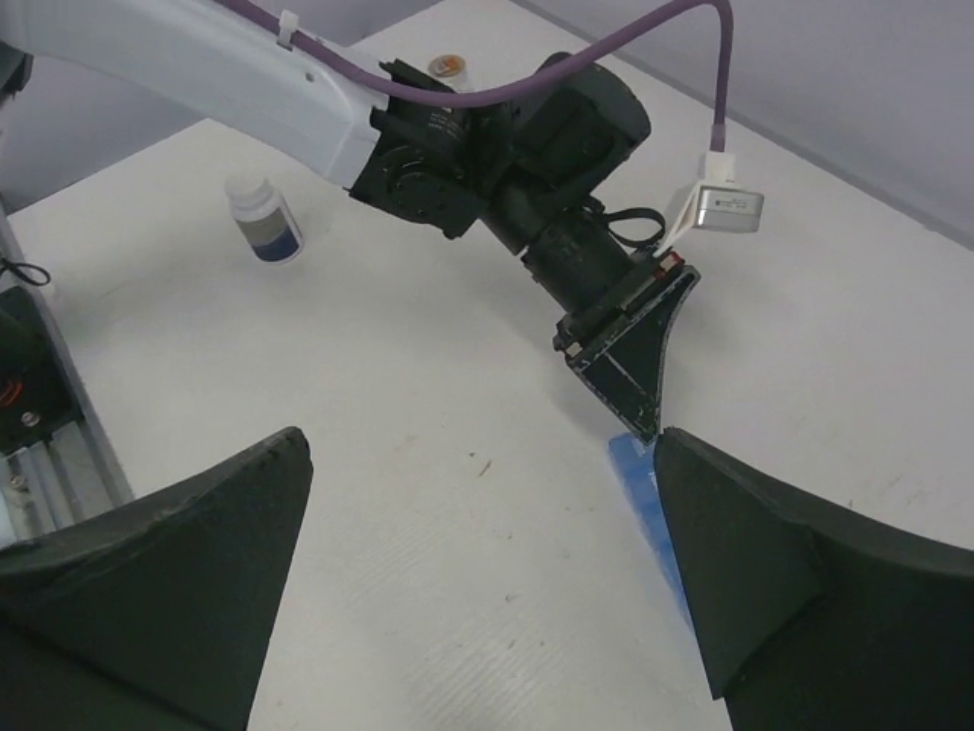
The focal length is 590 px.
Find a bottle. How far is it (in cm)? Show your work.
Pixel: (259, 209)
Endpoints: (241, 174), (285, 261)
Size in the image = sqrt((285 - 241)**2 + (261 - 174)**2) = 97 px
Actual size ~ 9.0 cm
Depth = focal length * actual size / size in the image = 590 * 9.0 / 97 = 54.7 cm
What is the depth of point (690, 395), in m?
0.48
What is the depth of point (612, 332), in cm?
38.0
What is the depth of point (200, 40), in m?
0.28
